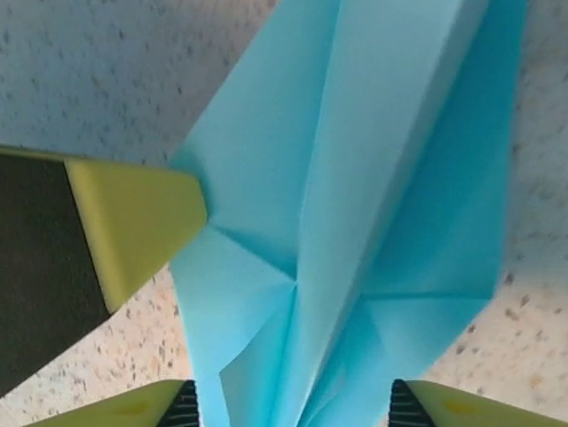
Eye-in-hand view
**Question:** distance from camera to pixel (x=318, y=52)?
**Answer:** Approximately 0.144 m.

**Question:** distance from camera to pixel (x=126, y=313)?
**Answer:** Approximately 0.213 m.

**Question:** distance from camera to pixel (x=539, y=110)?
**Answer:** Approximately 0.147 m.

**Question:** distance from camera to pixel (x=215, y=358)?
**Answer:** Approximately 0.153 m.

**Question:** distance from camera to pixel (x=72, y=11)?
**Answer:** Approximately 0.226 m.

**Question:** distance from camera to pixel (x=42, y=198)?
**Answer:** Approximately 0.109 m.

